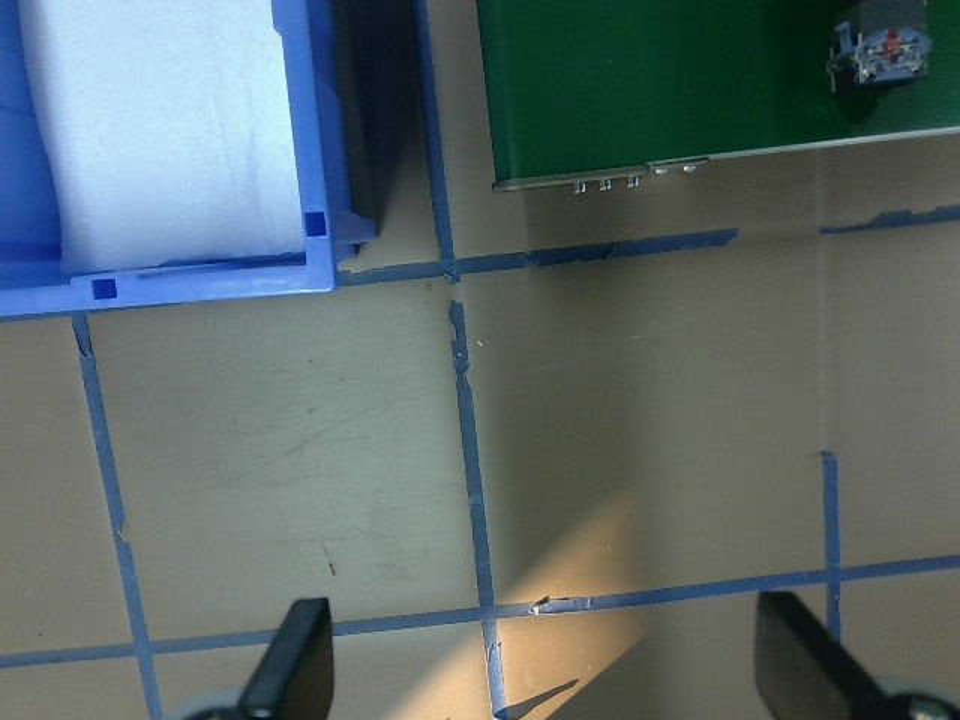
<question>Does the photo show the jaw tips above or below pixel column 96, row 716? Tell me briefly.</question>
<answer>The jaw tips appear above pixel column 96, row 716 in the photo.</answer>
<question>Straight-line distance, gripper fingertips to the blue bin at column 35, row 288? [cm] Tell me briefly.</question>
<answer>It's 26.9 centimeters.</answer>
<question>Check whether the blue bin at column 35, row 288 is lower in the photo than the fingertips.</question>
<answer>No.</answer>
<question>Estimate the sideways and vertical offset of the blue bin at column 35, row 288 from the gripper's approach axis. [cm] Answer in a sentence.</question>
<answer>It's 21.0 centimeters to the left and 7.3 centimeters up in the gripper's frame.</answer>
